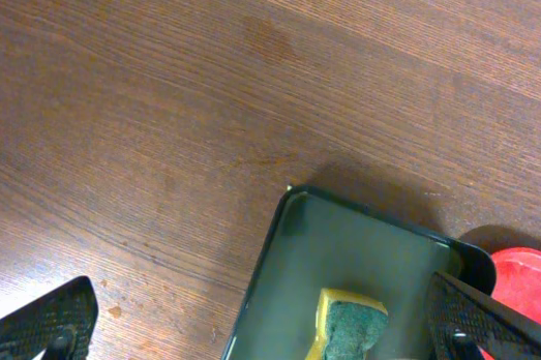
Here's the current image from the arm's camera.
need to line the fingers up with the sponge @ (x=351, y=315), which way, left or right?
Pretty sure it's right.

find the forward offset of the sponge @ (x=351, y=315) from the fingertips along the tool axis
About 13.0 centimetres along the axis.

